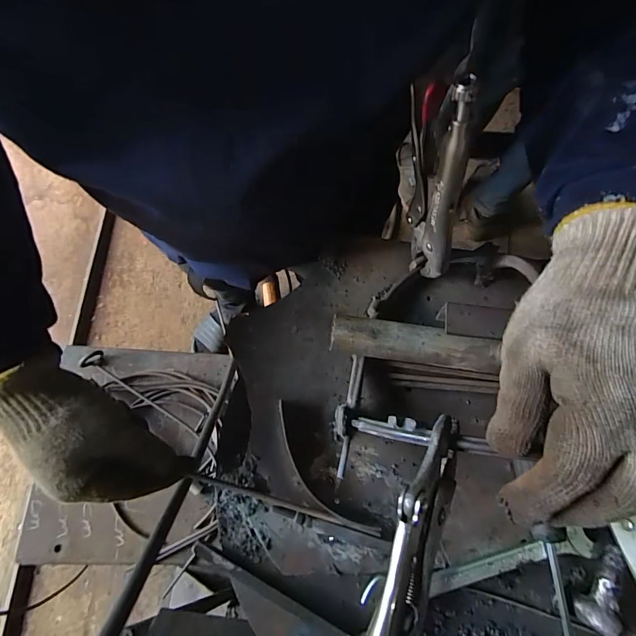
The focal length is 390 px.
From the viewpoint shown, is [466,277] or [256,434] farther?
[466,277]

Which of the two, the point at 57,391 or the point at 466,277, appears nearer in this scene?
the point at 57,391

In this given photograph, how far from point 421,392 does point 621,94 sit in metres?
0.246

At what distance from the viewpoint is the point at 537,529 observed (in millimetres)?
317

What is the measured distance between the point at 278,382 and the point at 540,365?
21.1 cm

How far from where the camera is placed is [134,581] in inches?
10.92

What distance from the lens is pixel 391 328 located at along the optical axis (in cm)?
31.6

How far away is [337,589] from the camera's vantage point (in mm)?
335

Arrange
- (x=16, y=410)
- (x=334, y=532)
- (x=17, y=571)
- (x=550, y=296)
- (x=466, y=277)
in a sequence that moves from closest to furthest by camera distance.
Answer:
1. (x=550, y=296)
2. (x=16, y=410)
3. (x=334, y=532)
4. (x=466, y=277)
5. (x=17, y=571)

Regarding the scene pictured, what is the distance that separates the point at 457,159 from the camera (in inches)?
9.07

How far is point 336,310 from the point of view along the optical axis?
363 mm

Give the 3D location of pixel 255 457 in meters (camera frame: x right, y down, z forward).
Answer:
(-0.053, 0.118, 0.328)

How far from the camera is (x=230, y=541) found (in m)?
0.334

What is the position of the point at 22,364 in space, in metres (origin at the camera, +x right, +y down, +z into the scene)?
(-0.198, 0.031, 0.259)

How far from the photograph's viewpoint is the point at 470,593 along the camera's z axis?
13.39 inches

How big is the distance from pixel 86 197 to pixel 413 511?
1363 millimetres

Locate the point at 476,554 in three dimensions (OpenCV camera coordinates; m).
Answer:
(0.134, 0.200, 0.327)

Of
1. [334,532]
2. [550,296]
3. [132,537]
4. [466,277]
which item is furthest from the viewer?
[132,537]

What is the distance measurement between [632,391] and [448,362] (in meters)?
0.150

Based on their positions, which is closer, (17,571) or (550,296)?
(550,296)

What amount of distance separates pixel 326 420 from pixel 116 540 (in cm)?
45.0

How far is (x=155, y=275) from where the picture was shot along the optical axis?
1.209m
